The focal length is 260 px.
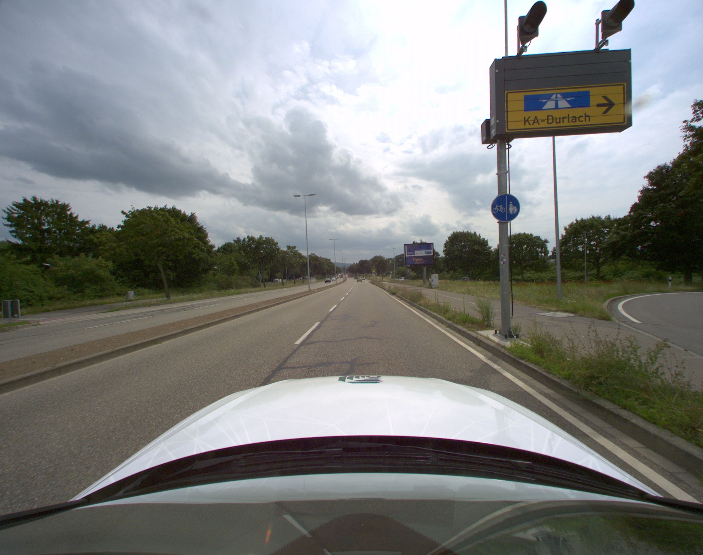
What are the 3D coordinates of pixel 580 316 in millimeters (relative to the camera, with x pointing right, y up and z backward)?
(7636, -1364, -8954)

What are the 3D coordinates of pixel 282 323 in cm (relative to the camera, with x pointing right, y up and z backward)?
(-248, -157, -886)

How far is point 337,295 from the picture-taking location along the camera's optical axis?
22.2 meters

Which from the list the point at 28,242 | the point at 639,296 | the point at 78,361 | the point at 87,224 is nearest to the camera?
the point at 78,361

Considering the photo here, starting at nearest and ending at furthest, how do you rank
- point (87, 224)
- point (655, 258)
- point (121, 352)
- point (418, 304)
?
point (121, 352)
point (418, 304)
point (655, 258)
point (87, 224)

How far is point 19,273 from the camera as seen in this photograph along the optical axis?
19737 mm

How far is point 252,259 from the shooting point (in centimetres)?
4784

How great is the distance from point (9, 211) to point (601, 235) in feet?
307

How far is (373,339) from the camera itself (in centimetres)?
636

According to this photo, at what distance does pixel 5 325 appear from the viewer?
10.4m

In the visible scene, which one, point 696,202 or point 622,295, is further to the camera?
point 696,202

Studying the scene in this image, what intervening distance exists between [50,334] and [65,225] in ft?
179

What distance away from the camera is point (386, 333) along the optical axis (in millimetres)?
7004

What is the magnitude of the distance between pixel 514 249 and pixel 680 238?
32600 millimetres

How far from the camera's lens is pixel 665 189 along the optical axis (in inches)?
1199

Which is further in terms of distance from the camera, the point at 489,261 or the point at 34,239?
the point at 489,261

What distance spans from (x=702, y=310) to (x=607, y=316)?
24.0 feet

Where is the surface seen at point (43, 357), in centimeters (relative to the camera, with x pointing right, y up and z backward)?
(-574, -148, -483)

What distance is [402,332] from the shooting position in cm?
712

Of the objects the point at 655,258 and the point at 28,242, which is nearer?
the point at 655,258

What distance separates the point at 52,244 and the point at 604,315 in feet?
208

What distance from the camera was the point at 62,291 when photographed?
75.5ft

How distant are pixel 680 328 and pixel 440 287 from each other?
56.9ft
